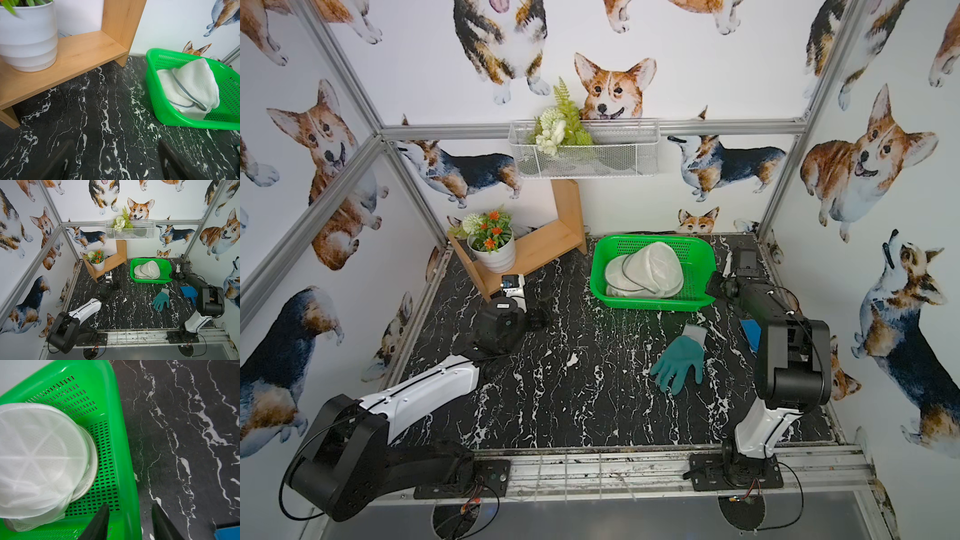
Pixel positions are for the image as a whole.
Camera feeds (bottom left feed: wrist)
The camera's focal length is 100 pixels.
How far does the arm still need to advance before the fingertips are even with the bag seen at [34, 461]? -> 68 millimeters.
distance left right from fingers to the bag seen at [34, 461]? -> Left: 149 millimeters.
